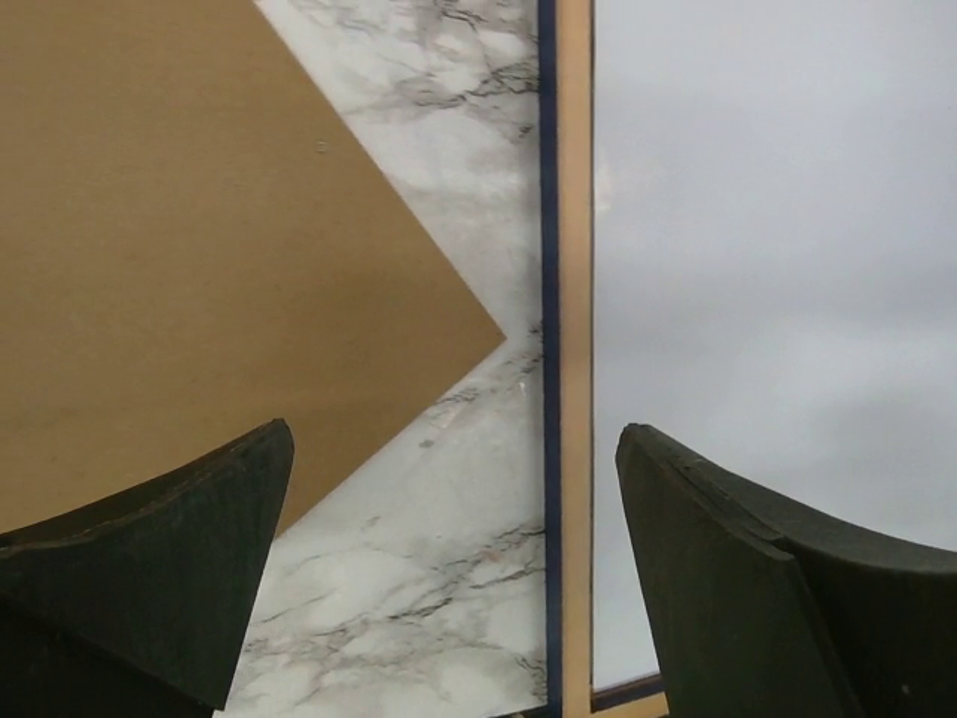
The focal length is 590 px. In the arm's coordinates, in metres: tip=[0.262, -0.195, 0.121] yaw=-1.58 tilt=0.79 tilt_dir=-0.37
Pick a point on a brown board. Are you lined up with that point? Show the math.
Brown board: pixel (217, 269)
Spot straight below the gripper: (383, 374)
Gap right in the image ≈ -0.062 m
Gap up in the image ≈ 0.044 m
Image right, in the arm's axes = (cos(yaw), sin(yaw)) = (cos(-1.58), sin(-1.58)) = (-0.009, -1.000)
Image up, in the arm's axes = (-sin(yaw), cos(yaw)) = (1.000, -0.009)
Move = gap right × image right + gap up × image up = -0.062 × (-0.009, -1.000) + 0.044 × (1.000, -0.009) = (0.045, 0.062) m
Goal = tip + move = (0.262, -0.195) + (0.045, 0.062) = (0.307, -0.133) m
Length of the move = √(0.045² + 0.062²) = 0.077 m
Lined up (within 0.02 m)? 0.077 ≥ 0.02, so no
